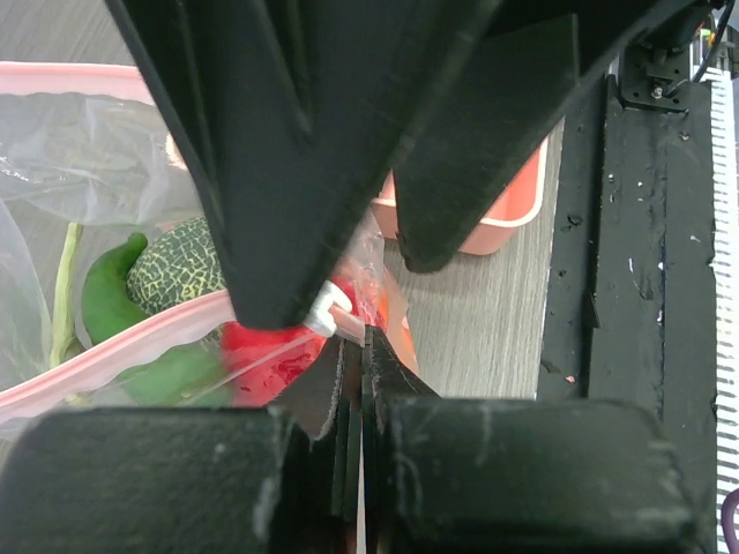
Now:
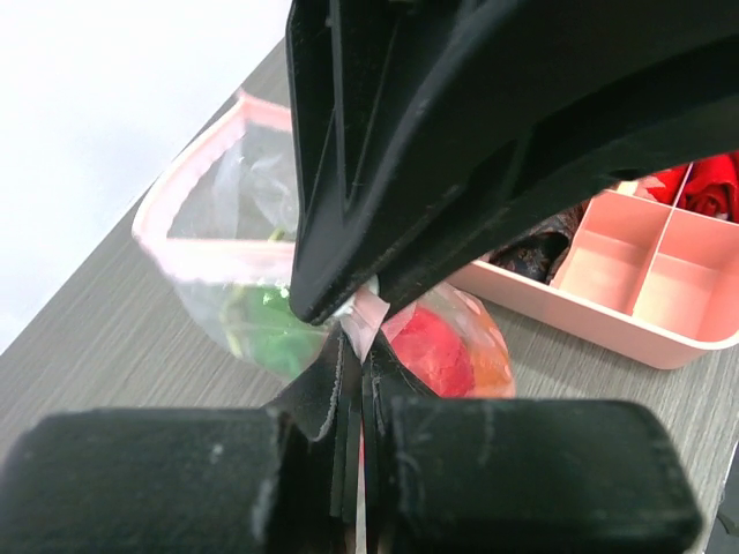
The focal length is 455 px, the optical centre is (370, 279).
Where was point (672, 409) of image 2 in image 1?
[497, 286]
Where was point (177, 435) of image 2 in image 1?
on the gripper
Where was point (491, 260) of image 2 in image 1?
hidden
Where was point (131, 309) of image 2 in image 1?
out of view
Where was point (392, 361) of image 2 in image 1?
on the gripper
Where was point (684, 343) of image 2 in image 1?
[497, 225]
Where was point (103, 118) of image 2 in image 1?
out of view
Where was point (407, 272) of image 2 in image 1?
moved
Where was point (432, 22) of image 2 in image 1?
moved
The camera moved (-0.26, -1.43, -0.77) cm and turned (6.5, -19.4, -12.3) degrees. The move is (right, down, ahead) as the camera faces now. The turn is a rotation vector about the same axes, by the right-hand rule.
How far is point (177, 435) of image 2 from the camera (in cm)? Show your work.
In image 1: it moves with the camera, so can't triangulate
Depth by eye ≈ 3.3 cm
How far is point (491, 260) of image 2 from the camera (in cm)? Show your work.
In image 1: hidden, so can't triangulate
Depth by eye ≈ 38.6 cm
